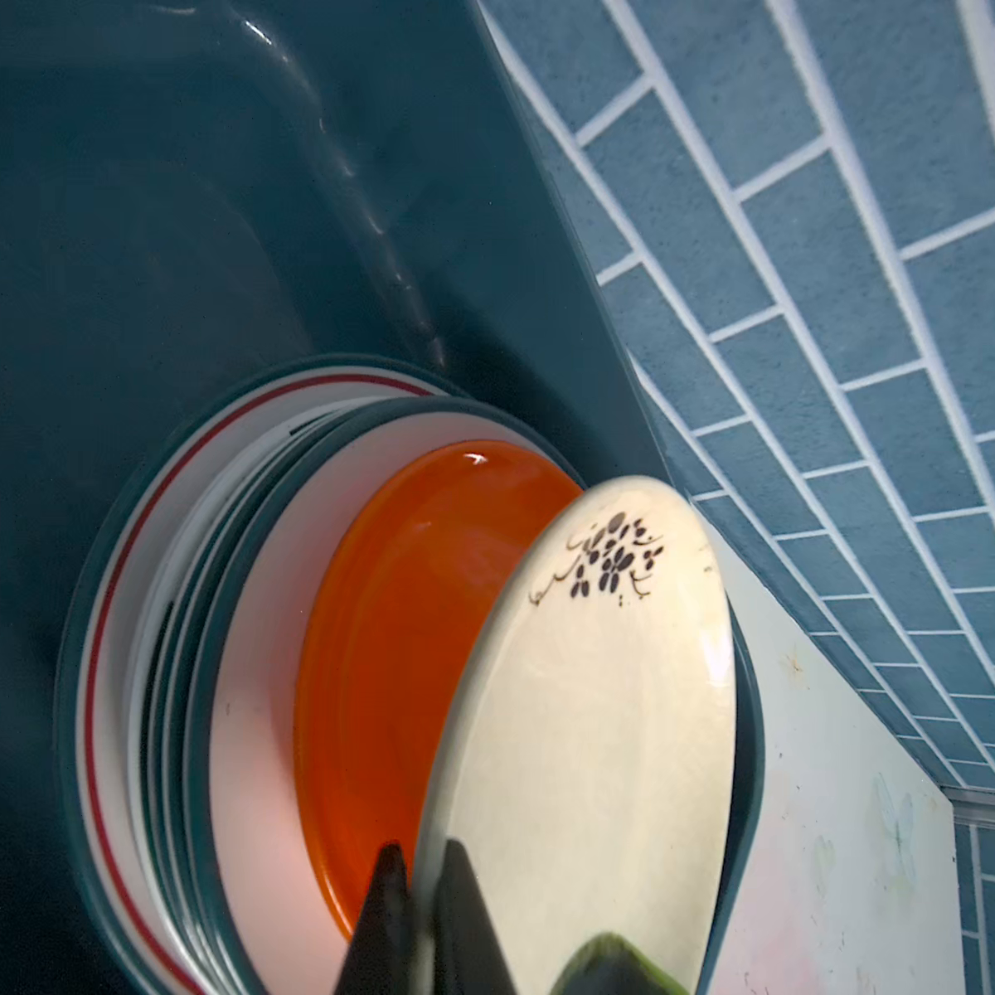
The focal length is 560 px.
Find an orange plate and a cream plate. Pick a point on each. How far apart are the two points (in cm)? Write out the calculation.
Orange plate: at (463, 512), depth ≈ 17.5 cm
Cream plate: at (580, 785), depth ≈ 14.7 cm
Difference in the image plane ≈ 7.4 cm
Depth difference = 17.5 − 14.7 = 2.8 cm
Distance = √(difference in the image plane² + depth difference²) = √(7.4² + 2.8²) = 7.9 cm
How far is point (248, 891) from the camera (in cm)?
11.9
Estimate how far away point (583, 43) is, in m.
0.220
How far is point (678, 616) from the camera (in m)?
0.172
